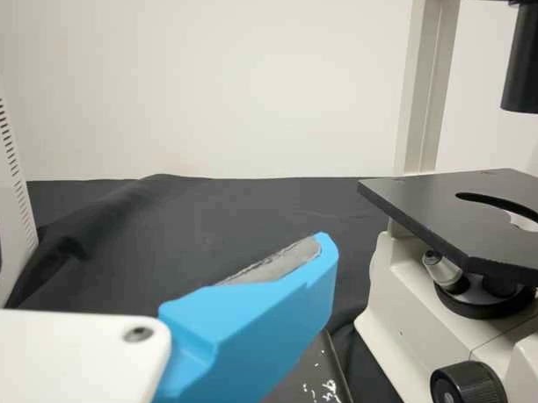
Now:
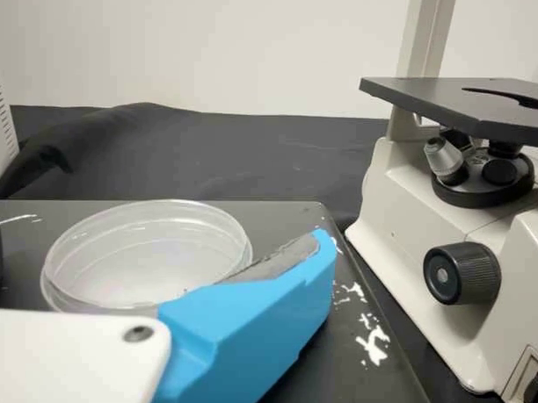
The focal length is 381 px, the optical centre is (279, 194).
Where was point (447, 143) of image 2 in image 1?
[443, 257]
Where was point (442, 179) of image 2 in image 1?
[444, 287]
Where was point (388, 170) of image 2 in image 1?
[393, 266]
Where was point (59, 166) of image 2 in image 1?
[75, 256]
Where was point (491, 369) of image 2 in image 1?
out of view
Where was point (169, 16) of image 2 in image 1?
[180, 94]
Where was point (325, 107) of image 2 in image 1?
[332, 169]
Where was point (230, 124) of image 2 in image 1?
[240, 192]
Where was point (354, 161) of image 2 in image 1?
[362, 230]
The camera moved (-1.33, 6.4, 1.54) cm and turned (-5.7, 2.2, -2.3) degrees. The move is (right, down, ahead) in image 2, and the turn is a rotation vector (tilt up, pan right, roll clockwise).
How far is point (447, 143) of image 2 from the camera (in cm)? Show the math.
In image 1: (443, 257)
Lens distortion: small
Without the rotation = (443, 257) rotated by (5.7, -2.2, 2.3) degrees = (422, 224)
Shift in y = 224 - 143 = 81 px
Pixels from centre = 224 - 194 = 30 px
Depth = (focal length * move down - pixels from centre * move ahead) / shift = (381 * 6.4 - 30 * 1.54) / 81 = (2438.4 - 46.2) / 81 = 2392.2 / 81 = 29.5 cm
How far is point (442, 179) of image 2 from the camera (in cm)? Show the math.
In image 1: (444, 287)
Lens distortion: small
Without the rotation = (444, 287) rotated by (5.7, -2.2, 2.3) degrees = (421, 253)
Shift in y = 253 - 179 = 74 px
Pixels from centre = 253 - 194 = 59 px
Depth = (focal length * move down - pixels from centre * move ahead) / shift = (381 * 6.4 - 59 * 1.54) / 74 = (2438.4 - 90.86) / 74 = 2347.54 / 74 = 31.7 cm
